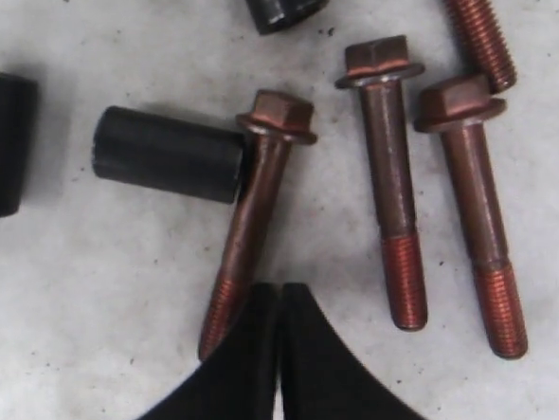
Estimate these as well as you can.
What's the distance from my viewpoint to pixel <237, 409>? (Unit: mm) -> Somewhere near 66mm.
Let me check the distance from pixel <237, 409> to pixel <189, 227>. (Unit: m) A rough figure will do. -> Somewhere around 0.07m.
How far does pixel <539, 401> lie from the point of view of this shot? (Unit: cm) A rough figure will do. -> It's roughly 14cm from the lens.
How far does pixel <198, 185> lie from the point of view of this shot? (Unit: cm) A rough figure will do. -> About 11cm from the camera.
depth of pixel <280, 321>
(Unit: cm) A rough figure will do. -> I'd say 10cm.
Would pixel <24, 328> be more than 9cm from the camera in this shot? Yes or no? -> yes
